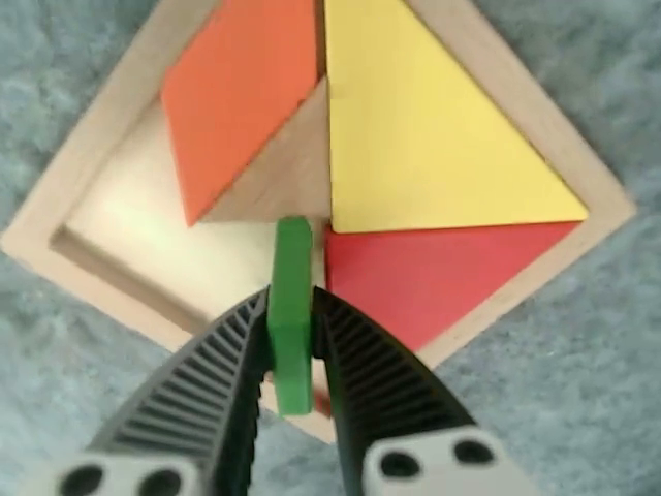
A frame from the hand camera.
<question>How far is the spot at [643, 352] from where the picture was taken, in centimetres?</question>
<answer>14.7</answer>
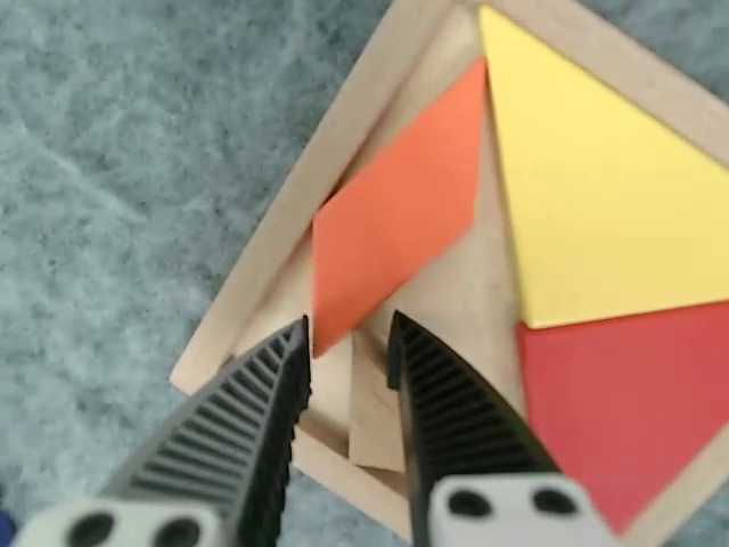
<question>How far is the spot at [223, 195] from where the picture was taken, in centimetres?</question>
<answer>12.3</answer>
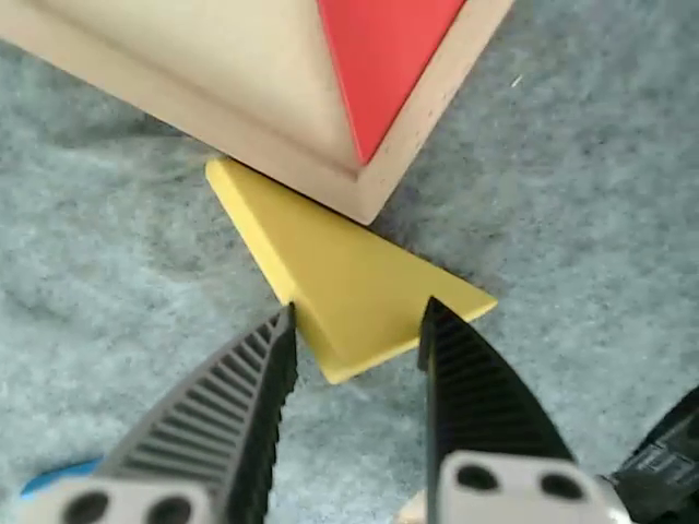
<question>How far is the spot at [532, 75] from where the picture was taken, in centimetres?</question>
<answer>13.7</answer>
